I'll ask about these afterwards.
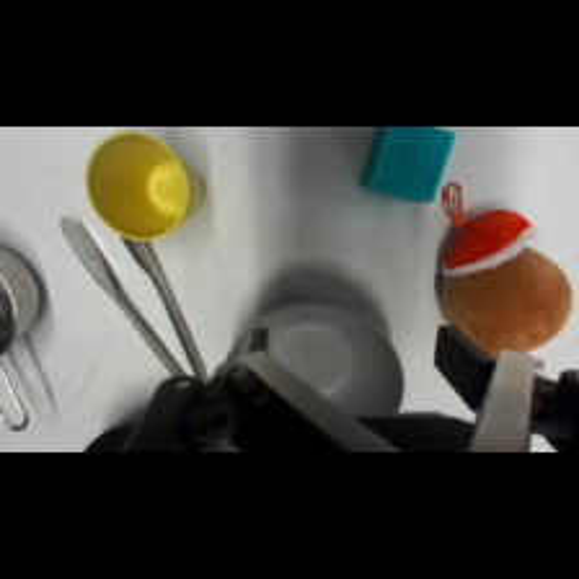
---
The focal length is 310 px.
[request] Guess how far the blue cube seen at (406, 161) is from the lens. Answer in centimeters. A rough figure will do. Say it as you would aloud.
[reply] twenty-six centimetres
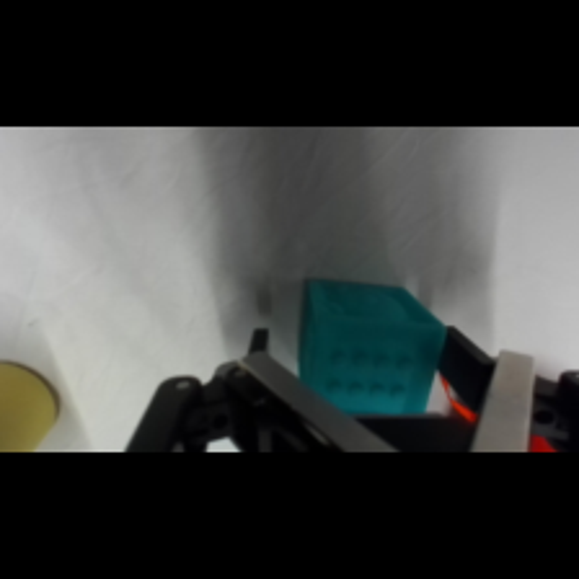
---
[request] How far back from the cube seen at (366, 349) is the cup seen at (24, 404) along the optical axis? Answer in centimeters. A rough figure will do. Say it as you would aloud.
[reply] four centimetres
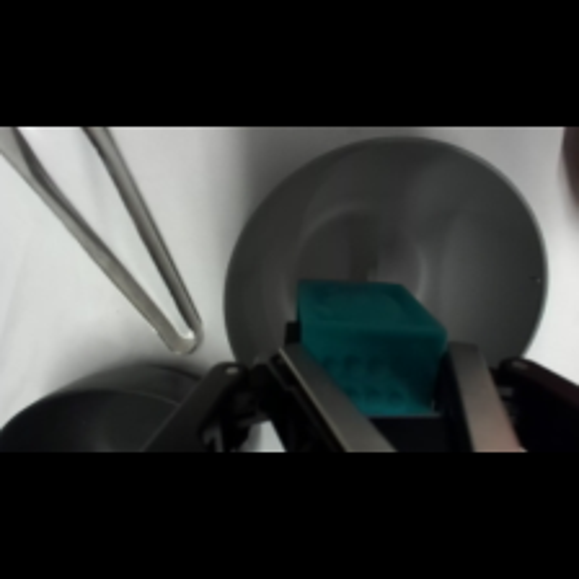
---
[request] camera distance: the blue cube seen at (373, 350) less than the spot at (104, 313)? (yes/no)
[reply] yes
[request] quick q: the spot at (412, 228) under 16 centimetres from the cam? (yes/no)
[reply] no
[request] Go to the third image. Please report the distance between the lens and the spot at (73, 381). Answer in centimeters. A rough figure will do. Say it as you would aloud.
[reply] twenty-four centimetres
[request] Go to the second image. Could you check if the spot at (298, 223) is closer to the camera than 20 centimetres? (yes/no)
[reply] yes
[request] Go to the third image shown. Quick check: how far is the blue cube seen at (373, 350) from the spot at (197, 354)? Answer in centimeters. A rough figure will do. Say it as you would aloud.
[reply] seventeen centimetres
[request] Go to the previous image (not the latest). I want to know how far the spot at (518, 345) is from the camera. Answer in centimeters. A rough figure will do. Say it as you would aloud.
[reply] eighteen centimetres
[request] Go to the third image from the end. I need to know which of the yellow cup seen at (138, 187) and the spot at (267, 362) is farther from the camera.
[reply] the yellow cup seen at (138, 187)
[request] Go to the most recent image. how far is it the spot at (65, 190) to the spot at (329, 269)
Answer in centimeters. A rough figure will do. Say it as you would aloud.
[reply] eighteen centimetres
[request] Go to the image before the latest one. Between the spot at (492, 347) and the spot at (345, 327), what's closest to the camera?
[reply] the spot at (345, 327)
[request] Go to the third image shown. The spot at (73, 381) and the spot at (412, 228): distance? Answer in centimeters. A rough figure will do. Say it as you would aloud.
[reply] twenty-seven centimetres
